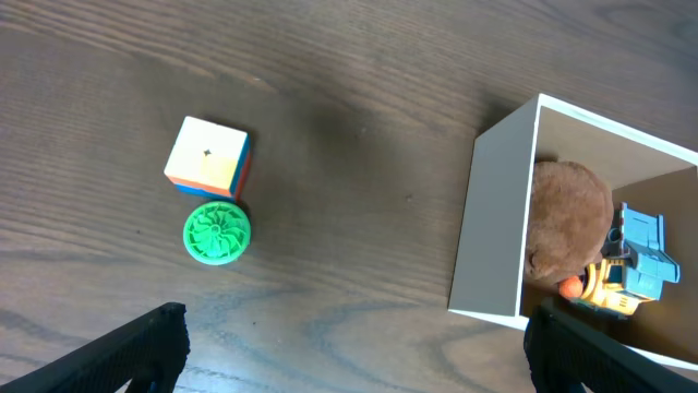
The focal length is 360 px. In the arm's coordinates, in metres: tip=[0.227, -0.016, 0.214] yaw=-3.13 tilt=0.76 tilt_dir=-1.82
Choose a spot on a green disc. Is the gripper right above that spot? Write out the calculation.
Green disc: pixel (216, 225)
Where the gripper would land: (289, 303)
Offset right in the picture ≈ -0.063 m
Offset up in the picture ≈ 0.061 m
Picture right, in the arm's axes = (cos(yaw), sin(yaw)) = (cos(-3.13), sin(-3.13)) = (-1.000, -0.012)
Picture up, in the arm's axes = (-sin(yaw), cos(yaw)) = (0.012, -1.000)
Move = offset right * picture right + offset up * picture up = -0.063 * (-1.000, -0.012) + 0.061 * (0.012, -1.000) = (0.064, -0.060) m
Target = tip + move = (0.227, -0.016) + (0.064, -0.060) = (0.291, -0.076) m
Length of the move = sqrt(0.064^2 + (-0.060)^2) = 0.088 m
Lined up (within 0.02 m)? 0.088 >= 0.02, so no
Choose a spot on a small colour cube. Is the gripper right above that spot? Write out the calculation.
Small colour cube: pixel (207, 167)
Where the gripper would land: (289, 303)
Offset right in the picture ≈ -0.071 m
Offset up in the picture ≈ 0.101 m
Picture right, in the arm's axes = (cos(yaw), sin(yaw)) = (cos(-3.13), sin(-3.13)) = (-1.000, -0.012)
Picture up, in the arm's axes = (-sin(yaw), cos(yaw)) = (0.012, -1.000)
Move = offset right * picture right + offset up * picture up = -0.071 * (-1.000, -0.012) + 0.101 * (0.012, -1.000) = (0.072, -0.100) m
Target = tip + move = (0.227, -0.016) + (0.072, -0.100) = (0.299, -0.116) m
Length of the move = sqrt(0.072^2 + (-0.100)^2) = 0.123 m
Lined up (within 0.02 m)? 0.123 >= 0.02, so no
